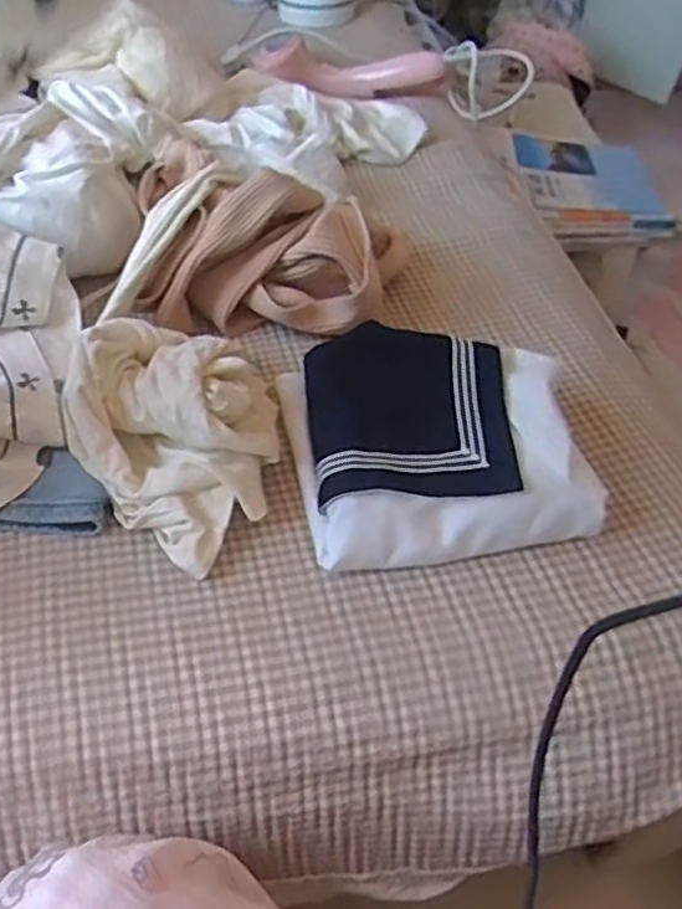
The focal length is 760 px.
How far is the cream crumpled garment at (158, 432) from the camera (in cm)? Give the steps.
Opposite edges: (196, 336), (196, 580)
True size ≈ 21.1 cm
Apparent size = 580 - 336 = 244 px
Distance = focal length * true size / apparent size = 760 * 21.1 / 244 = 65.7 cm
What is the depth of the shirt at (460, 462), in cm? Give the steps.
Opposite edges: (300, 487), (605, 487)
True size ≈ 26.6 cm
Apparent size = 605 - 300 = 305 px
Distance = focal length * true size / apparent size = 760 * 26.6 / 305 = 66.3 cm
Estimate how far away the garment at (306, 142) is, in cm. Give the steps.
Opposite edges: (188, 122), (409, 158)
True size ≈ 28.8 cm
Apparent size = sqrt((409 - 188)^2 + (158 - 122)^2) = 224 px
Distance = focal length * true size / apparent size = 760 * 28.8 / 224 = 97.7 cm
